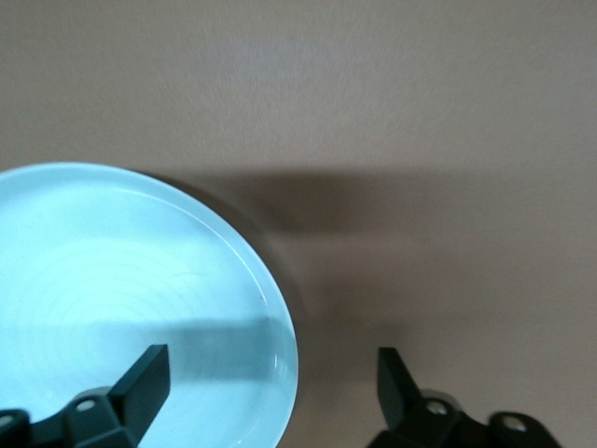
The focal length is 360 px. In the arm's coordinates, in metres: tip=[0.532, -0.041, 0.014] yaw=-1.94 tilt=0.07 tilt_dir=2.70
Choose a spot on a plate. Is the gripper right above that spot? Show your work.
Plate: pixel (118, 265)
Where the gripper would land: (278, 346)
Gap right in the picture: about -0.073 m
Gap up in the picture: about 0.041 m
Picture right, in the arm's axes = (cos(yaw), sin(yaw)) = (cos(-1.94), sin(-1.94)) = (-0.361, -0.933)
Picture up, in the arm's axes = (-sin(yaw), cos(yaw)) = (0.933, -0.361)
Move = gap right * picture right + gap up * picture up = -0.073 * (-0.361, -0.933) + 0.041 * (0.933, -0.361) = (0.065, 0.053) m
Target = tip + move = (0.532, -0.041) + (0.065, 0.053) = (0.597, 0.012) m
Distance to move = sqrt(0.065^2 + 0.053^2) = 0.084 m
Lined up (within 0.02 m)? 0.084 >= 0.02, so no
